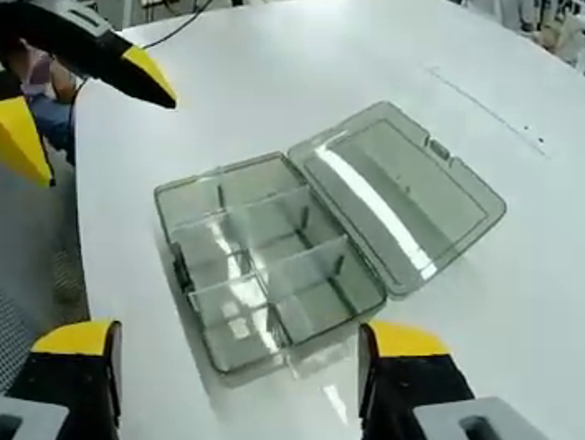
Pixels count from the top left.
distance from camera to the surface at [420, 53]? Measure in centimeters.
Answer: 60.8 cm
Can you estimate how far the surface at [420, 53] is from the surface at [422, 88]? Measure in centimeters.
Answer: 16.6 cm
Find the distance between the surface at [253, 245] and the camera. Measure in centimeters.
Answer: 29.3 cm
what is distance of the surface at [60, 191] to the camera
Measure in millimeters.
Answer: 309 mm
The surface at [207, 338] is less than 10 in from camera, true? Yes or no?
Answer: yes
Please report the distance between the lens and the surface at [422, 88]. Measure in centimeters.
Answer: 50.4 cm
